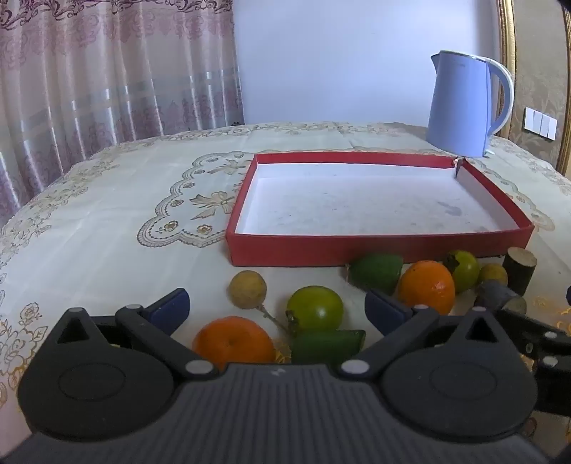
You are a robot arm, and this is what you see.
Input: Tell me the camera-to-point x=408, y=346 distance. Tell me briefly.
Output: Roughly 6.7 cm.
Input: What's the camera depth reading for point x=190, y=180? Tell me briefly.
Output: It's 38.5 cm away.
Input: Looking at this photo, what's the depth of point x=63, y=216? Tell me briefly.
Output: That's 32.2 cm.
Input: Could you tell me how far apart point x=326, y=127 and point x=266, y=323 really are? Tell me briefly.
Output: roughly 54.7 cm
